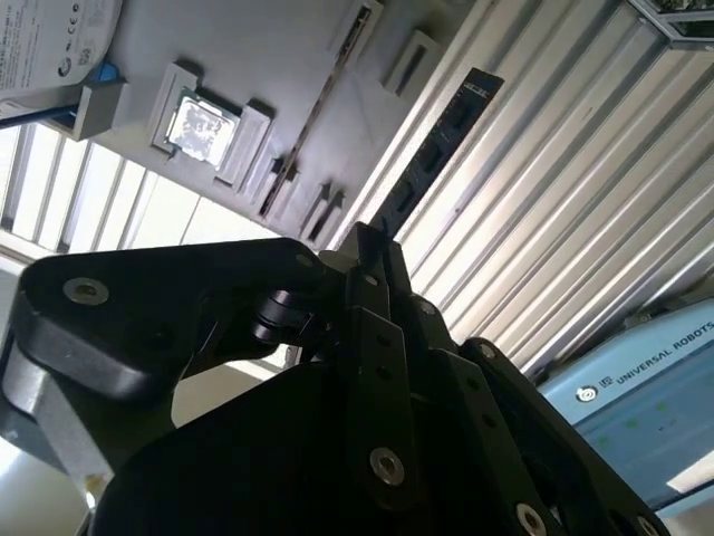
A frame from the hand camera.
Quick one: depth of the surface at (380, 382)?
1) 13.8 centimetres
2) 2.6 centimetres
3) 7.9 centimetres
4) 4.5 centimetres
3
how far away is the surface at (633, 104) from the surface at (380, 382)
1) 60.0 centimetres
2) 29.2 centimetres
2
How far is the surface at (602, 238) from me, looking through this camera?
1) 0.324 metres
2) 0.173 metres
1
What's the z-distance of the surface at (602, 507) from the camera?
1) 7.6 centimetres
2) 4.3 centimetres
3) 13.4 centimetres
1
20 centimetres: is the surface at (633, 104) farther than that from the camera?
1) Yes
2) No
1
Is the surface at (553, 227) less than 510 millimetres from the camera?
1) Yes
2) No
1
